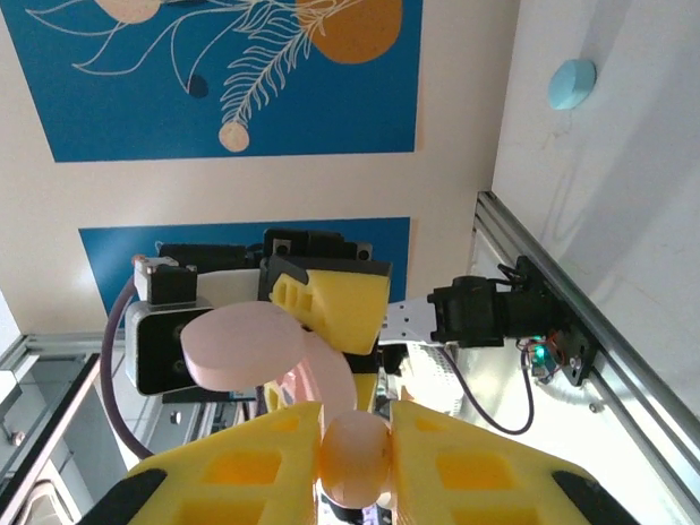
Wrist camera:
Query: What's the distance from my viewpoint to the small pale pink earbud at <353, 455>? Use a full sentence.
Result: The small pale pink earbud at <353, 455> is at a depth of 81 millimetres.
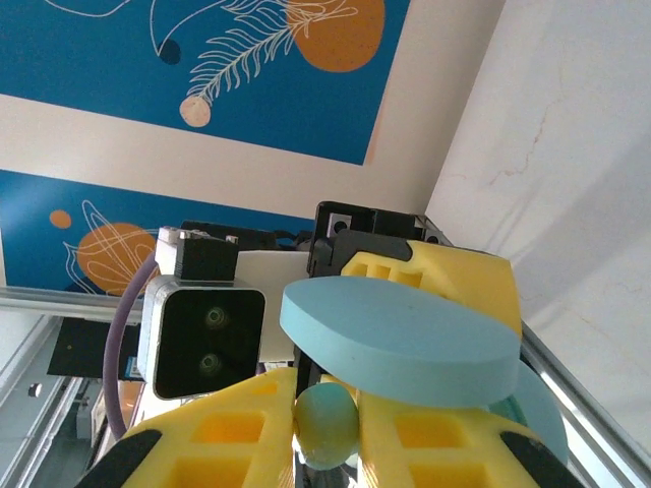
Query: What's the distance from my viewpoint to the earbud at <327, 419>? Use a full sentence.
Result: The earbud at <327, 419> is at a depth of 82 millimetres.
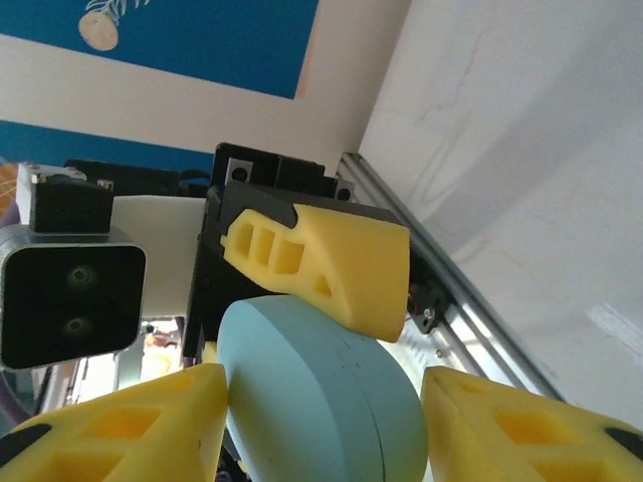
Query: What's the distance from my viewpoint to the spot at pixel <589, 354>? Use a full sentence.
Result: The spot at pixel <589, 354> is at a depth of 320 millimetres.
